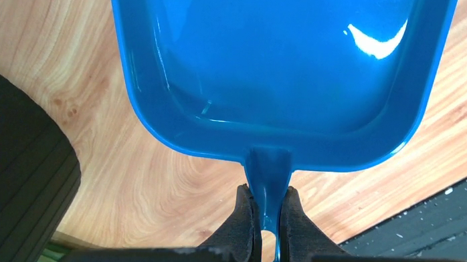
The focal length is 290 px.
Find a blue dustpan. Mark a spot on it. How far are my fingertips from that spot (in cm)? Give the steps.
Where the fingertips would meet: pixel (272, 194), depth ≈ 14.9 cm
Blue dustpan: pixel (278, 83), depth ≈ 12.4 cm
Ahead = object depth - fingertip depth = 12.4 - 14.9 = -2.5 cm
Right of the fingertips ≈ 0.3 cm
Down from the fingertips ≈ -5.0 cm
Total distance = √(ahead² + right² + down²) = √((-2.5)² + 0.3² + (-5.0)²) = 5.6 cm
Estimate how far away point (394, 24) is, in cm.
10.8
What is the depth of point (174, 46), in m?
0.12
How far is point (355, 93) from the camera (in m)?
0.12
